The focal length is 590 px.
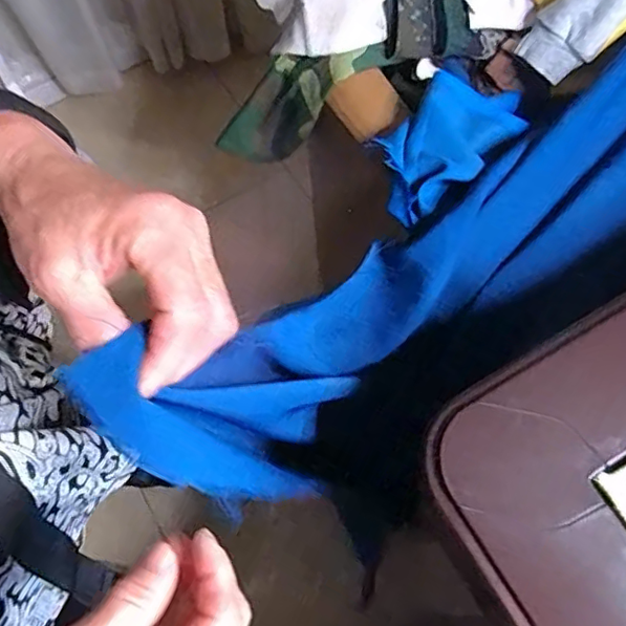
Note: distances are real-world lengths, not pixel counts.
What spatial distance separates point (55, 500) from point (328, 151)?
57.8 cm

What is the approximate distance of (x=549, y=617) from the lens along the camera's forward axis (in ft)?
1.062

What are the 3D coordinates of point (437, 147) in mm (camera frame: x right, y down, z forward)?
(119, -159, 554)

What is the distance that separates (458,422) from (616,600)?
0.121 metres

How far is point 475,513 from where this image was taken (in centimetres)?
34.7

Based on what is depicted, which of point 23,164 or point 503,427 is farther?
point 503,427

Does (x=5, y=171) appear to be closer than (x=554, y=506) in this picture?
Yes

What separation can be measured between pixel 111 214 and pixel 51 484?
0.244 meters

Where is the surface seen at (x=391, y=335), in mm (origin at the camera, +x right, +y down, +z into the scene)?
(67, 18, 496)

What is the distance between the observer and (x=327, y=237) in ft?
3.087

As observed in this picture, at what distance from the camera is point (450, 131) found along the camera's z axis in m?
0.558

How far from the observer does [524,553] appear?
0.336 m

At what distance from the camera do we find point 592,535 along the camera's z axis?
0.333 m

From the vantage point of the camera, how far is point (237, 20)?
1.331m

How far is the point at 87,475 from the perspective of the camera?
0.420m

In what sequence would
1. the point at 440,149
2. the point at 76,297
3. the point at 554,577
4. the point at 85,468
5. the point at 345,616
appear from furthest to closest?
the point at 345,616 → the point at 440,149 → the point at 85,468 → the point at 554,577 → the point at 76,297

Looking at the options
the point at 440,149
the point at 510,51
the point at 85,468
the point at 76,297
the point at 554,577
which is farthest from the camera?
the point at 510,51

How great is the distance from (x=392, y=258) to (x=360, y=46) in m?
0.268

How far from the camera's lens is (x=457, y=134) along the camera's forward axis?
0.551 m

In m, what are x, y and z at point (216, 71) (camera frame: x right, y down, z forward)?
(-0.236, -0.592, 1.415)

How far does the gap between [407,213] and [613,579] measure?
0.339 meters

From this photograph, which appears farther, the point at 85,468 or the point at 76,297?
the point at 85,468

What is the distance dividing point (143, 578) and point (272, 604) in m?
0.937
